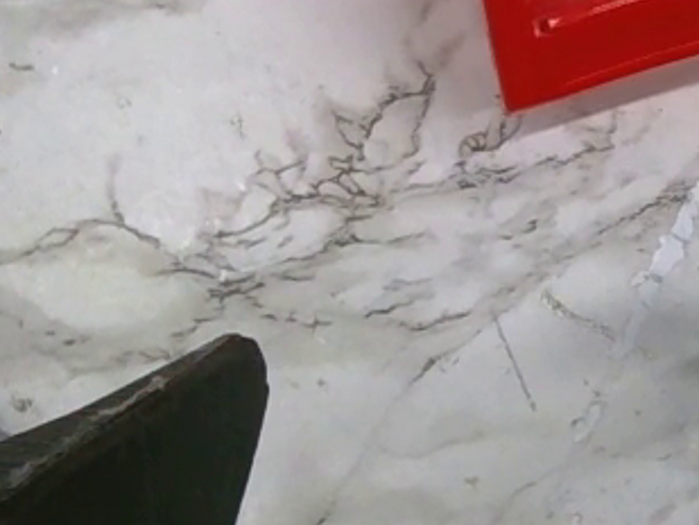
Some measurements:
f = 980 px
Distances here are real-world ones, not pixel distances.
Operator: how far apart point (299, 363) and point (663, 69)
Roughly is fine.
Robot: 5 in
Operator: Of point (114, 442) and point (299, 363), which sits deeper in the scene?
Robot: point (299, 363)
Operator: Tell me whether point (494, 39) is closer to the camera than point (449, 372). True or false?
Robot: true
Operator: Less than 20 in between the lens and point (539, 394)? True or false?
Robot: true
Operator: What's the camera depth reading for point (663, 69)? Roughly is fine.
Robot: 11 in
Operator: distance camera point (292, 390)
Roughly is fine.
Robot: 11 in
